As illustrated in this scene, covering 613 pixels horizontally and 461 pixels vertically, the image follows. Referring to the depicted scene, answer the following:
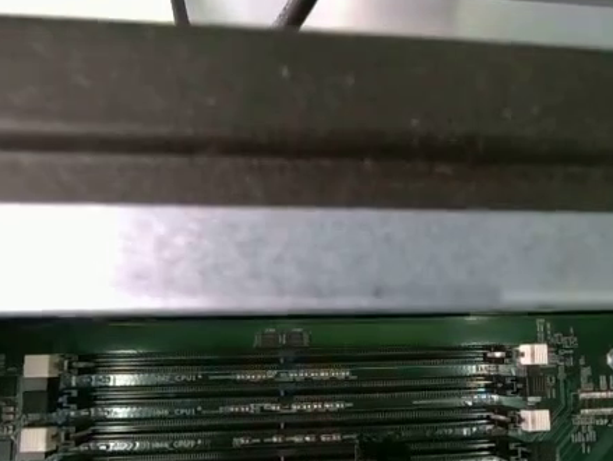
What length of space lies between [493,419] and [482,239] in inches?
6.38

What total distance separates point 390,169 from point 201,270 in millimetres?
14

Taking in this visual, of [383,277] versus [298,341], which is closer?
[383,277]

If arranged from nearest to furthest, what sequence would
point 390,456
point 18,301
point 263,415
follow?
point 18,301 → point 390,456 → point 263,415

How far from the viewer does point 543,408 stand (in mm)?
165

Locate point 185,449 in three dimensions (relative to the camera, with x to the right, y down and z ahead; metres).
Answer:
(-0.038, 0.069, 0.173)

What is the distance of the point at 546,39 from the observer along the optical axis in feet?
0.797

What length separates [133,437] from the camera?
17.2 cm

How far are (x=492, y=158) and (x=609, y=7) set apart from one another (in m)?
0.264

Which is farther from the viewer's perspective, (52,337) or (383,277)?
(52,337)

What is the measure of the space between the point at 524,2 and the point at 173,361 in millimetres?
212

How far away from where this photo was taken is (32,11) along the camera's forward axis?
22.9 centimetres

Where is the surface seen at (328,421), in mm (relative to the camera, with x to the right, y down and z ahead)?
(7, 62, 176)

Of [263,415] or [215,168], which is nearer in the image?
[215,168]

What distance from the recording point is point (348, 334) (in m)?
0.184

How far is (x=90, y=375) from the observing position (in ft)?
0.572

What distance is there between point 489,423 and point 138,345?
0.118m

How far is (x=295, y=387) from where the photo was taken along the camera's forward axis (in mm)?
178

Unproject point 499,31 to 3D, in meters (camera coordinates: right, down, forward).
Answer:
(0.085, -0.087, 0.243)

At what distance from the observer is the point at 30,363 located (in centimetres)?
16.0

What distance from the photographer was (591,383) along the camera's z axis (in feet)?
0.607

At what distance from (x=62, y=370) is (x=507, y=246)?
0.521 feet

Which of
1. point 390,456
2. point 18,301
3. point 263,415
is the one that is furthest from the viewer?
point 263,415
